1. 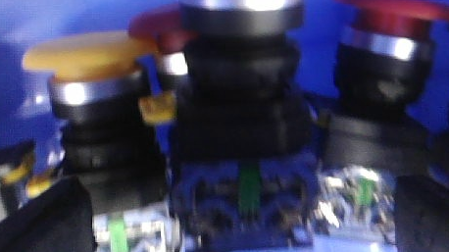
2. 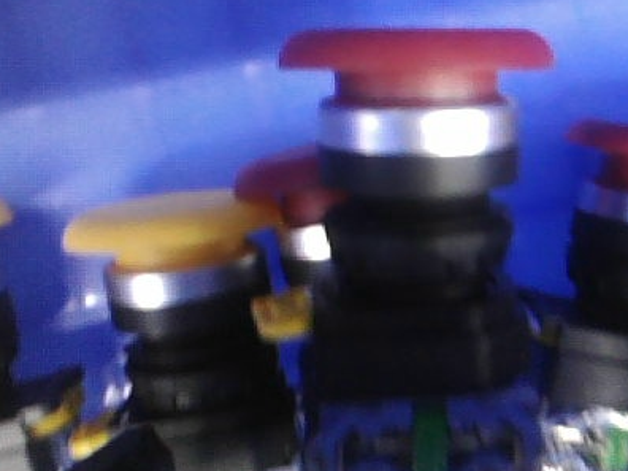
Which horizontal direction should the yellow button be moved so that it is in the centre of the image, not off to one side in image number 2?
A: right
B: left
A
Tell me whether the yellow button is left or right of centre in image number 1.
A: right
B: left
B
